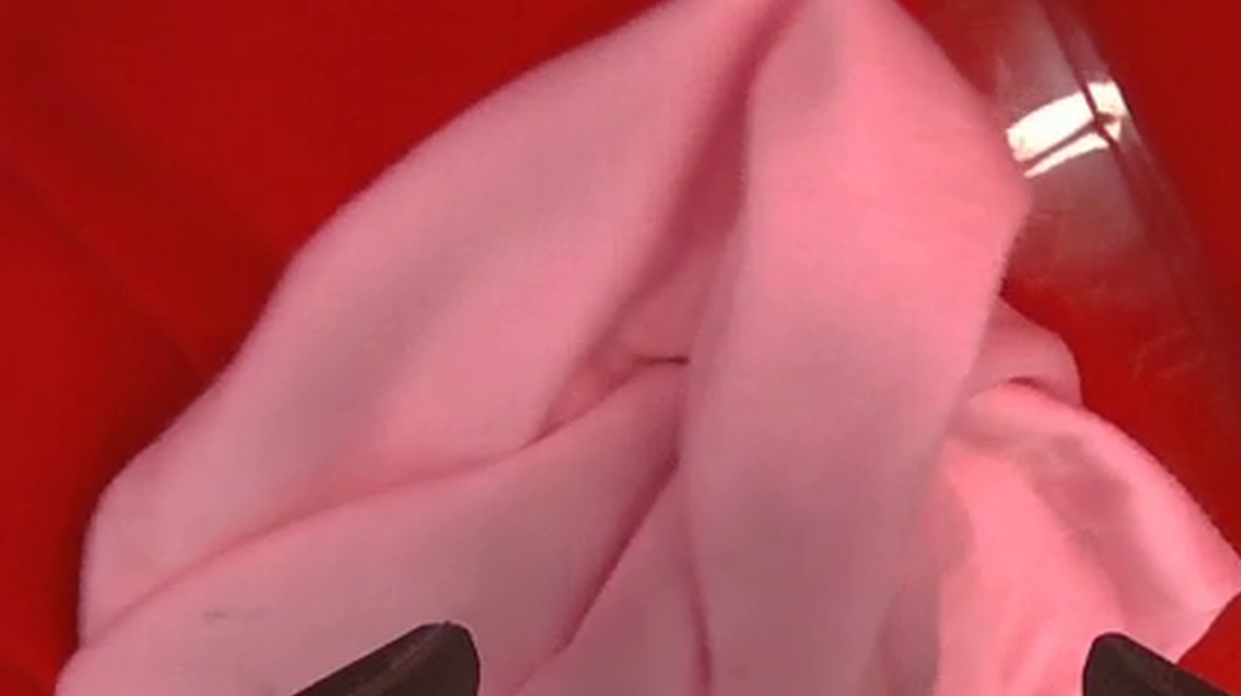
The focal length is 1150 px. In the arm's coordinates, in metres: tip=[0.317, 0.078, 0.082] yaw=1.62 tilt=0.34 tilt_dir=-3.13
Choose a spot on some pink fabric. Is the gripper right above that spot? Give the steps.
Pink fabric: pixel (651, 387)
Spot straight below the gripper: (771, 589)
Gap right in the image ~ -0.017 m
Gap up in the image ~ 0.022 m
Image right, in the arm's axes = (cos(yaw), sin(yaw)) = (cos(1.62), sin(1.62)) = (-0.049, 0.999)
Image up, in the arm's axes = (-sin(yaw), cos(yaw)) = (-0.999, -0.049)
Move = gap right * image right + gap up * image up = -0.017 * (-0.049, 0.999) + 0.022 * (-0.999, -0.049) = (-0.021, -0.018) m
Goal = tip + move = (0.317, 0.078) + (-0.021, -0.018) = (0.296, 0.060) m
Length of the move = sqrt((-0.021)**2 + (-0.018)**2) = 0.028 m
Lined up (within 0.02 m)? 0.028 >= 0.02, so no
